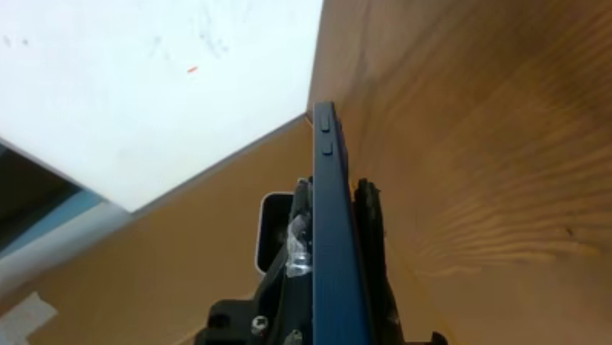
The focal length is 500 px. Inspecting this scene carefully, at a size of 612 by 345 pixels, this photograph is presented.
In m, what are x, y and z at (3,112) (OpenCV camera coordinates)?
(-0.250, -0.049, 0.425)

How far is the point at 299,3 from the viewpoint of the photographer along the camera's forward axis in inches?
20.58

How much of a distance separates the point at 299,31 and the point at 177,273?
49.5 cm

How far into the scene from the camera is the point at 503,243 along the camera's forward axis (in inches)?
18.77

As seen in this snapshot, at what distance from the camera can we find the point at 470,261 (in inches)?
22.84

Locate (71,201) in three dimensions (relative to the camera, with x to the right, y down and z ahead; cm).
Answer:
(-39.0, 4.9, 84.7)

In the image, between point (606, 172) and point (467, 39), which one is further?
point (467, 39)

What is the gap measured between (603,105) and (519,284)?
27.1 centimetres

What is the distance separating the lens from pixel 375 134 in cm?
63.1

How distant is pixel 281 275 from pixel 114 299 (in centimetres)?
80.3

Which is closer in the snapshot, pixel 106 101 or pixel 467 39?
pixel 467 39

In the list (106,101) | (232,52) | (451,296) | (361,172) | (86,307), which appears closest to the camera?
(106,101)

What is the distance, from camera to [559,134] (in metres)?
0.323

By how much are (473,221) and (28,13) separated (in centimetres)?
42.8

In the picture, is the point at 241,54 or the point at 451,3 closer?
the point at 451,3

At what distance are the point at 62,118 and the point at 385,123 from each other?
1.107 ft

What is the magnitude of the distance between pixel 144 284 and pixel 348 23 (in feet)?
1.926

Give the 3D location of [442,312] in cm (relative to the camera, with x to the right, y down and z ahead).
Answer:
(22.2, 22.7, 79.1)

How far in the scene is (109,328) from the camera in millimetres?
852

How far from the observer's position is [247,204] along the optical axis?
2.905 ft

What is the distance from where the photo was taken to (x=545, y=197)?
37.5cm

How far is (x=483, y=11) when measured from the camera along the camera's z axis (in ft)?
1.069

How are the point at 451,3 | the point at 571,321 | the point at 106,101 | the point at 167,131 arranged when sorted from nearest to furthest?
the point at 451,3, the point at 571,321, the point at 106,101, the point at 167,131
